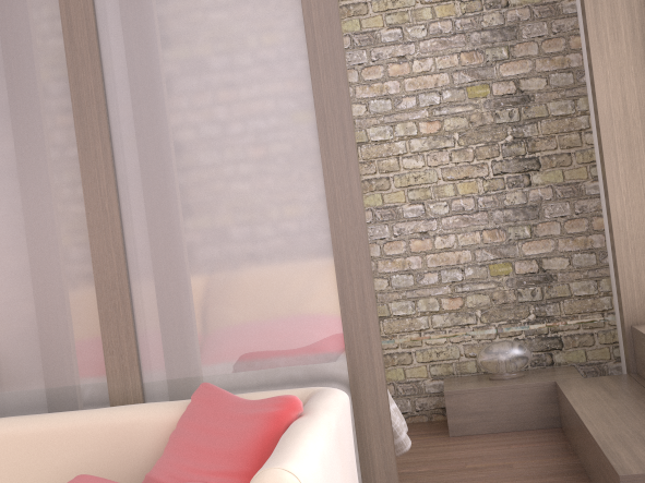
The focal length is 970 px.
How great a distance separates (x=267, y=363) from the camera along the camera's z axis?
108 inches

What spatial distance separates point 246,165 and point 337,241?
0.34m

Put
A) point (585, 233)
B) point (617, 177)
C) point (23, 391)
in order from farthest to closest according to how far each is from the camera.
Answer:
point (585, 233) → point (617, 177) → point (23, 391)

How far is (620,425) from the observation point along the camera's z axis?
3.87 metres

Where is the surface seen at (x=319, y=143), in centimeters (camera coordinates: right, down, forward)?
(-1, -27, 269)

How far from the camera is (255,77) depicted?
8.91 ft

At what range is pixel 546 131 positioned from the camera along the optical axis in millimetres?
5387

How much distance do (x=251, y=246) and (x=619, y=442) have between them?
1.73m

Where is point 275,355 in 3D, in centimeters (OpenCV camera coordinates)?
(-13, 32, 273)

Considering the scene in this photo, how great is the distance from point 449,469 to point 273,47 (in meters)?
2.45

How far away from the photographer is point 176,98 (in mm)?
2744

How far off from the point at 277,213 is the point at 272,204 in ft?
0.10

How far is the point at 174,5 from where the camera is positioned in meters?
2.74

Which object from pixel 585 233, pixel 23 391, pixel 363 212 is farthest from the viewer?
pixel 585 233

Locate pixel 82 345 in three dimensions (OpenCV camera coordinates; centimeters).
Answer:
(-71, 31, 285)

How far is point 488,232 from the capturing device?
544 cm

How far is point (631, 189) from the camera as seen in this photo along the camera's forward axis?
194 inches

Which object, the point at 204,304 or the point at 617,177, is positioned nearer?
the point at 204,304

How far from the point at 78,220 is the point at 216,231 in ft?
1.43

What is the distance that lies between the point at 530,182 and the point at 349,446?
3305mm

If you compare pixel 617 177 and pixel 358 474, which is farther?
pixel 617 177

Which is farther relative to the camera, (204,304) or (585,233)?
(585,233)

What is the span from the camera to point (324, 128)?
8.80 feet
